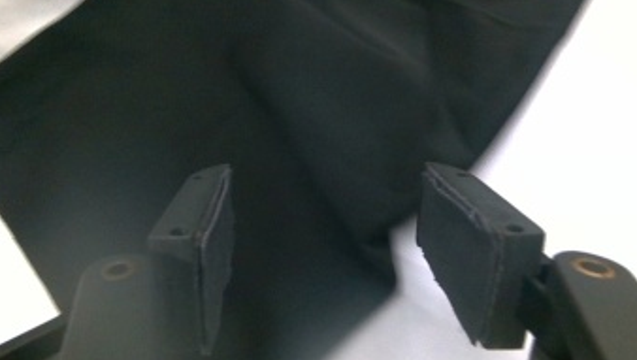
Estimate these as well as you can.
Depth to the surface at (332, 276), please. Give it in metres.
0.122 metres from the camera.
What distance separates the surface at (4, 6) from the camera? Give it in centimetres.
That's 20.7 centimetres.
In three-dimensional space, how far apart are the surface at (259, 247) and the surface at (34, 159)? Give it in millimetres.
92 millimetres
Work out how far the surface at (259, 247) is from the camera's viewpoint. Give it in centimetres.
It's roughly 13.0 centimetres from the lens.
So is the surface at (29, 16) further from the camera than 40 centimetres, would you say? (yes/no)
no
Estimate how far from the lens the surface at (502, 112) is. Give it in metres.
It's 0.151 metres away.
